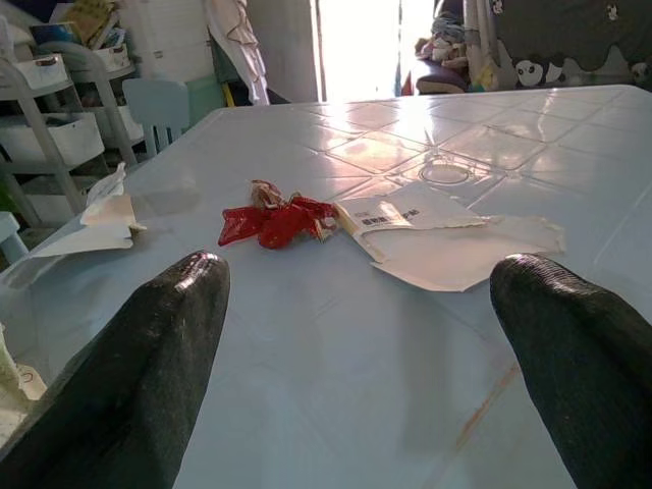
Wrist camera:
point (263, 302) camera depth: 27 cm
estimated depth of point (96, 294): 29 cm
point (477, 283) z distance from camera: 27 cm
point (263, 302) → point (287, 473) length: 12 cm
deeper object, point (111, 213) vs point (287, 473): Point (111, 213)
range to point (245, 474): 17 cm
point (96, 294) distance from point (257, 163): 26 cm
